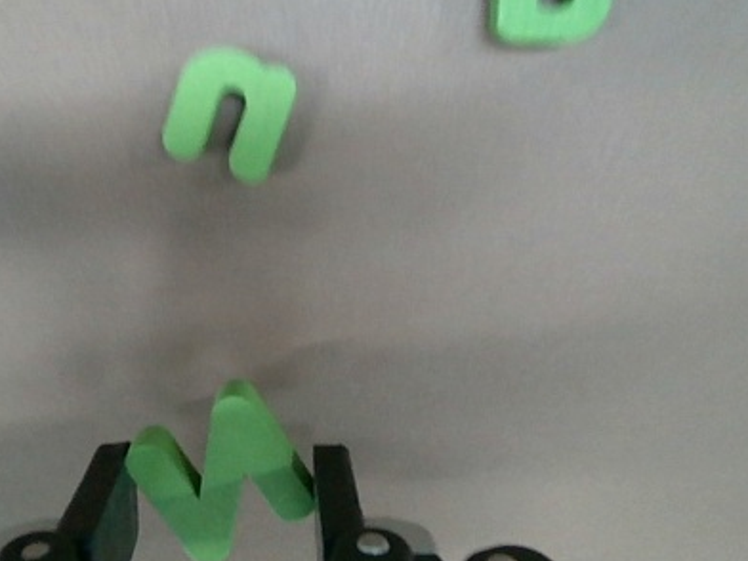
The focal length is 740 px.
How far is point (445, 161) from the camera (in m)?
0.158
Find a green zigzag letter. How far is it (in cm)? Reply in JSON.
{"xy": [249, 443], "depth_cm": 14.8}
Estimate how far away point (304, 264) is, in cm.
16.3
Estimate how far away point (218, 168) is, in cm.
15.9
